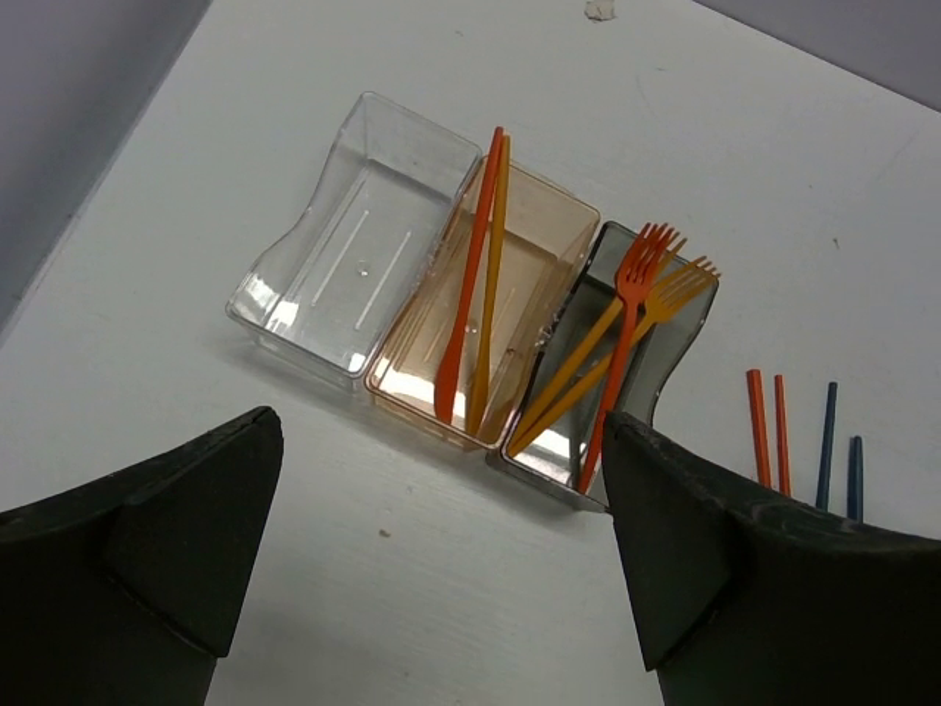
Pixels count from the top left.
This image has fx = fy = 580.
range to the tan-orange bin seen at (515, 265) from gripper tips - 268 millimeters.
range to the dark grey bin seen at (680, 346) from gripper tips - 247 millimeters.
